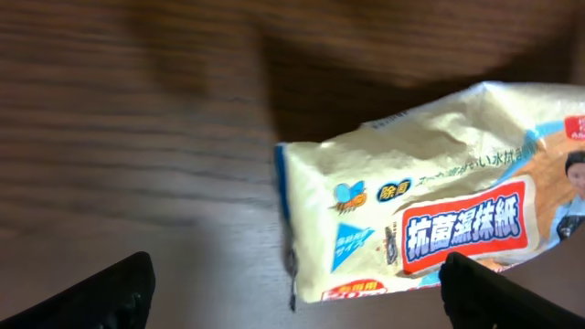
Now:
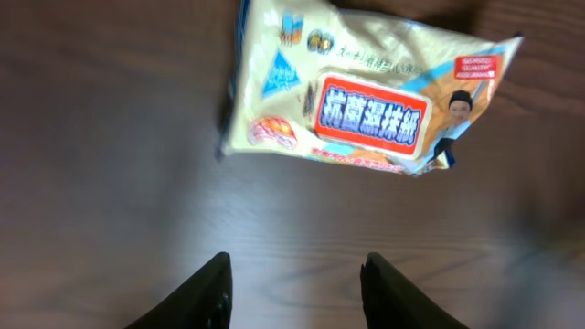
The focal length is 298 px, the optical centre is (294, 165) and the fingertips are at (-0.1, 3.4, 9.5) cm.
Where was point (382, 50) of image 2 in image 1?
[463, 148]
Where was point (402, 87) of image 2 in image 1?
[496, 182]
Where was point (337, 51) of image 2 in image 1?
[416, 183]
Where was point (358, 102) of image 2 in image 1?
[447, 220]
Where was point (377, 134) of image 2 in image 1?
[471, 239]
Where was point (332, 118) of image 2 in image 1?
[418, 247]
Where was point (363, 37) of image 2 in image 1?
[439, 154]
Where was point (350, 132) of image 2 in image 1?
[441, 251]
